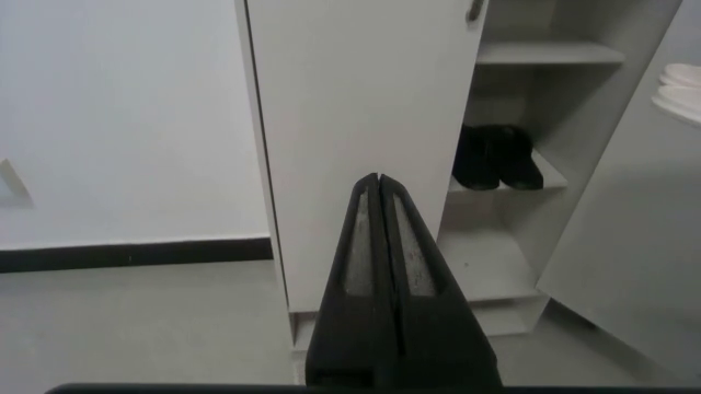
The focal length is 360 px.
> Quick one: depth of the spot at (137, 111) (cm)? Number only.
59.1
> From where this photo was taken, how far away is the spot at (531, 282) (cm)? Number only.
63.1
> What distance separates the spot at (181, 92) from the camera (cm)? Number only.
58.0
> Where along the depth axis is the spot at (459, 76), counting from the camera (cm)? Number only.
36.1
